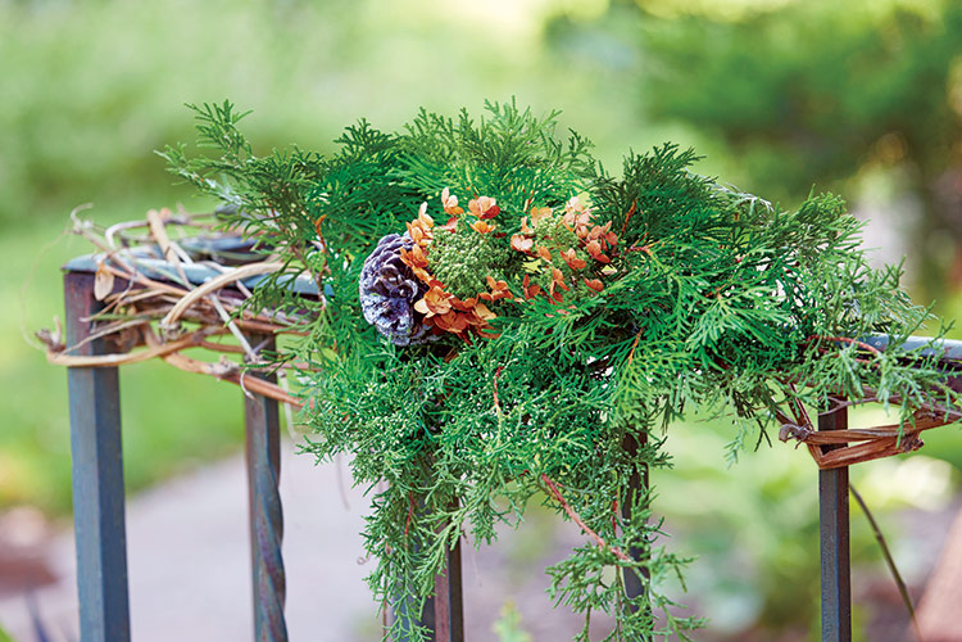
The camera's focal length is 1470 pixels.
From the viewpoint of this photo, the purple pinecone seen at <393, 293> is 95.1 cm away.
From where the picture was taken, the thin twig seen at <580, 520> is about 89.0 cm away.
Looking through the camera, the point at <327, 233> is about 100.8 cm away.
